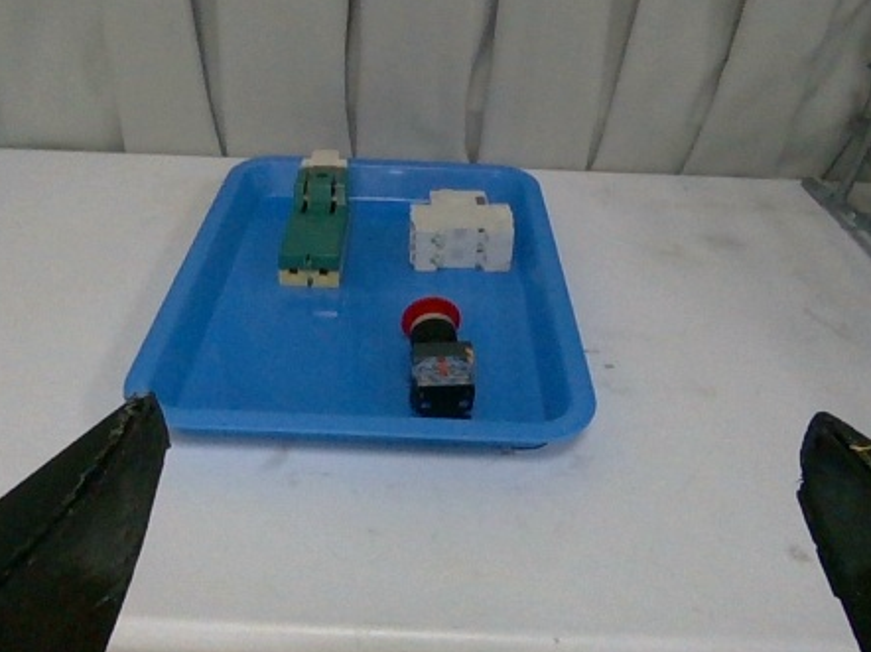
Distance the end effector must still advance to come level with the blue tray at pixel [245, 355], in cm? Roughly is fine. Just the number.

33

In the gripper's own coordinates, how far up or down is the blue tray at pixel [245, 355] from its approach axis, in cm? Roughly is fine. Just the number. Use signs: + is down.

25

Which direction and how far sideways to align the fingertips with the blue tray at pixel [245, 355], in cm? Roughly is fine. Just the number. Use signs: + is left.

11

